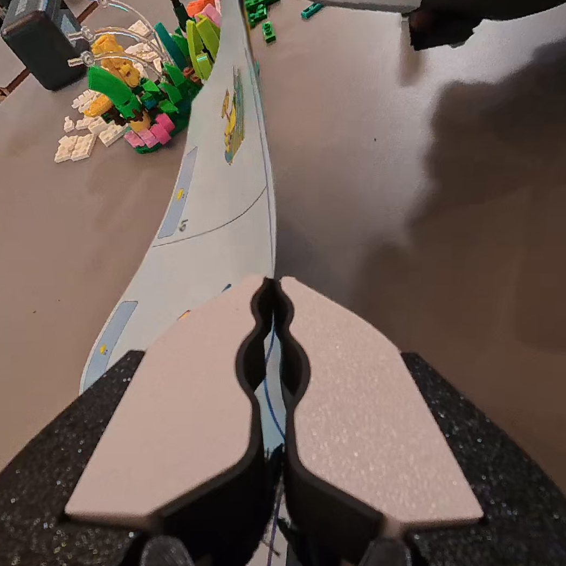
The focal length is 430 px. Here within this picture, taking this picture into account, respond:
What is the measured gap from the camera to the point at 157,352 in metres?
0.09

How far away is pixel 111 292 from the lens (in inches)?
10.00

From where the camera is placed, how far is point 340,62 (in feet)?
0.99

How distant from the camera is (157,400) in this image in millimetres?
81

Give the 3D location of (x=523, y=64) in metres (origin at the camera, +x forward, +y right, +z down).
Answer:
(0.245, 0.127, -0.115)

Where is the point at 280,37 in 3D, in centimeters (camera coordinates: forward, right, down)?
(34.4, -0.4, -18.4)

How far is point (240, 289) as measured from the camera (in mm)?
117

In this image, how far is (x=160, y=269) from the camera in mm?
209

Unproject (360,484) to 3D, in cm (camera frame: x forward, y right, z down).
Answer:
(6.6, 1.2, 3.2)

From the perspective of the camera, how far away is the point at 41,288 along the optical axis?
0.910 ft

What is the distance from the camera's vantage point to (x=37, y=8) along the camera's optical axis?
1.264ft

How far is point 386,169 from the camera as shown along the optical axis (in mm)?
237
